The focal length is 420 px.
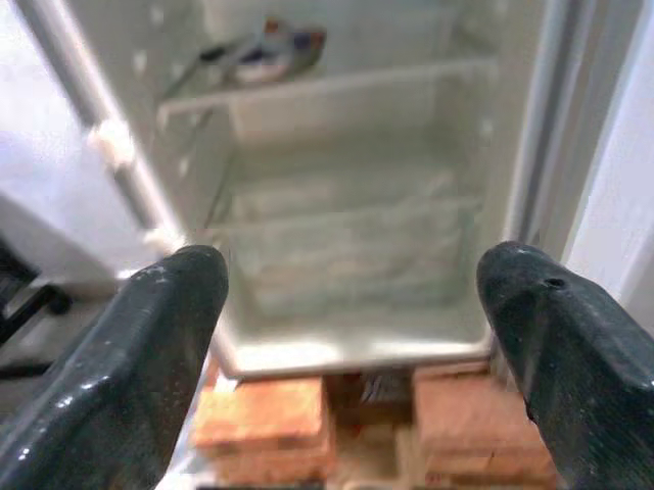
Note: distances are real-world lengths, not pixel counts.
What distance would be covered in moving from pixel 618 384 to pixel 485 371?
0.657 metres

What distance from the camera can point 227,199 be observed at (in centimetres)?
68.2

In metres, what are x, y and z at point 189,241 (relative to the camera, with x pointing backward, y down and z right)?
(-0.538, -0.003, -0.180)

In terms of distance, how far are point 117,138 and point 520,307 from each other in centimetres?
44.5

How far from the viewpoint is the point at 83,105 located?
0.402 meters

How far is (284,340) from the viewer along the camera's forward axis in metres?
0.709

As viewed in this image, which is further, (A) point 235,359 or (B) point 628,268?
(A) point 235,359

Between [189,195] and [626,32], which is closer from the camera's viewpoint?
[626,32]

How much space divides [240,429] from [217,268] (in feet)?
2.055

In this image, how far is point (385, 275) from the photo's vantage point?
68.2 cm

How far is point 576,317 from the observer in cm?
6.7

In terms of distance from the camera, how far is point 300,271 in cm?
67.7

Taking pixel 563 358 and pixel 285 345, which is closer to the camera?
pixel 563 358

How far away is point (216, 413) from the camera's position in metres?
0.667

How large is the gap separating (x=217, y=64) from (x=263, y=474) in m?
0.650

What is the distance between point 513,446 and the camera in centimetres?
61.5

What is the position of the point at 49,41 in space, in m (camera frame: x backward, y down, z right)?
(-0.367, -0.179, -0.246)

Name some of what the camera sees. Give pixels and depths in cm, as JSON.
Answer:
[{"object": "bricks", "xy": [261, 424], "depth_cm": 64.4}]
